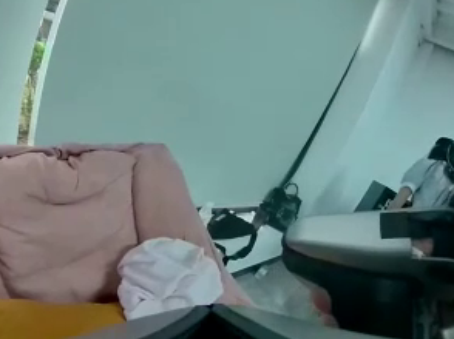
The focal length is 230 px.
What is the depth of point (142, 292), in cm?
44.8
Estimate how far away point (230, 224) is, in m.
1.323
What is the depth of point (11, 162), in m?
0.331
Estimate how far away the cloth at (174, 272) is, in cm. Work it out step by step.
Physical size ≈ 21.8 cm
Opposite edges: (120, 284), (215, 264)
Apparent size = √((215 − 120)² + (284 − 264)²) = 97 px
Depth = focal length × physical size ÷ apparent size = 230 × 21.8 ÷ 97 = 51.7 cm
